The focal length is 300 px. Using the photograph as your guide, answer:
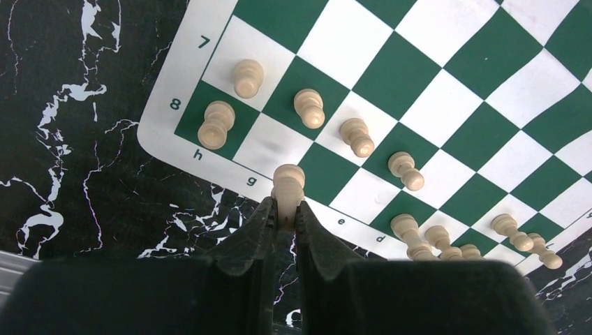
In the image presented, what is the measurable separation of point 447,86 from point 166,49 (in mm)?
155

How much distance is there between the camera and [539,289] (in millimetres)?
285

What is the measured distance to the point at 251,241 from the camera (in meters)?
0.09

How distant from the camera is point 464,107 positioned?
0.18 metres

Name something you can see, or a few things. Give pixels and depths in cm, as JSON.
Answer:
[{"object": "board", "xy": [446, 84], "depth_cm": 17.2}]

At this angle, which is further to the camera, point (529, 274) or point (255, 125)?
point (529, 274)

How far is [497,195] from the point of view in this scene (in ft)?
0.71

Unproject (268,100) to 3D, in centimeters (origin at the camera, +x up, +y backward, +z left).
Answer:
(3.9, -17.0, 1.2)

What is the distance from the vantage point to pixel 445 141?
0.19 m

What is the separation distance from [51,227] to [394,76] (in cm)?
24.4

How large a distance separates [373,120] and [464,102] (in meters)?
0.06

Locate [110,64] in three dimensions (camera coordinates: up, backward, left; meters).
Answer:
(0.055, -0.155, 0.093)

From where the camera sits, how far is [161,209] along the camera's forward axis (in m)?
0.20

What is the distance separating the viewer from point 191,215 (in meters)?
0.21

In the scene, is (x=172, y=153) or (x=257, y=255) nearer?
(x=257, y=255)

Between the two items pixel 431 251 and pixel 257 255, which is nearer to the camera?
pixel 257 255

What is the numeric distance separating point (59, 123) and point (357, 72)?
169 mm

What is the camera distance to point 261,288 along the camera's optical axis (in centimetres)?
7.9
